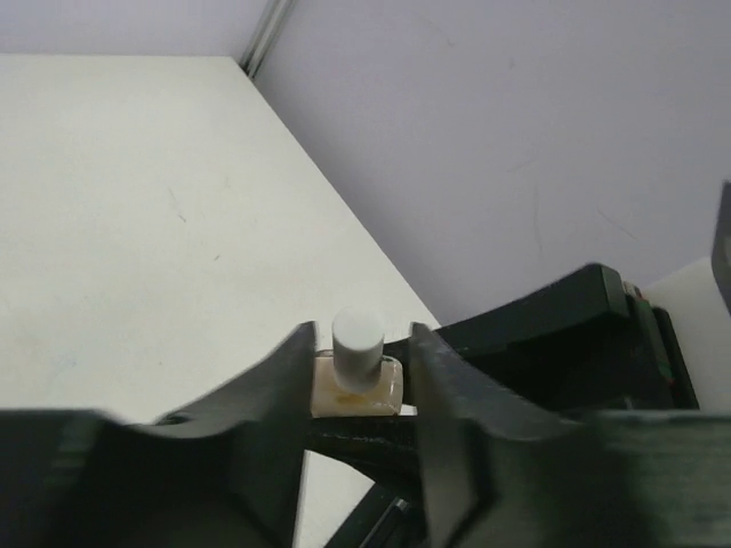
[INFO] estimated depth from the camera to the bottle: 144 mm
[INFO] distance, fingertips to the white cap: 19 mm
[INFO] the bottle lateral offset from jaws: 1 mm to the left
